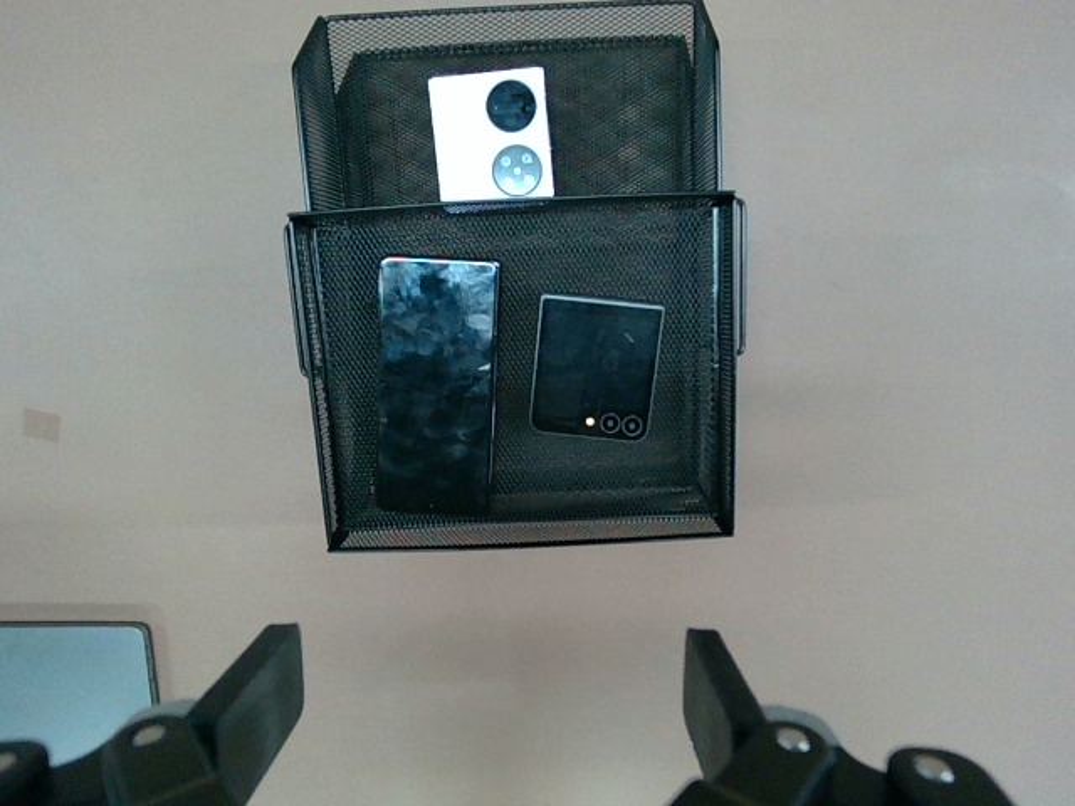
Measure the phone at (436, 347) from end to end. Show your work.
Actual size ≈ 15.6 cm
Edges: (433, 512), (439, 258)
Apparent size = √((439 - 433)² + (512 - 258)²) = 254 px
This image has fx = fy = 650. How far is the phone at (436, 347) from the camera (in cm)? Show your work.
Distance from the camera = focal length × actual size / apparent size = 650 × 15.6 / 254 = 39.9 cm
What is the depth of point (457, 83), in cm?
41.0
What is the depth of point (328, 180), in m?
0.42
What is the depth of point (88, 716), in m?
0.58
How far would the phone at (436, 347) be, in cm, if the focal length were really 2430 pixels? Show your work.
Distance from the camera = focal length × actual size / apparent size = 2430 × 15.6 / 254 = 149.2 cm
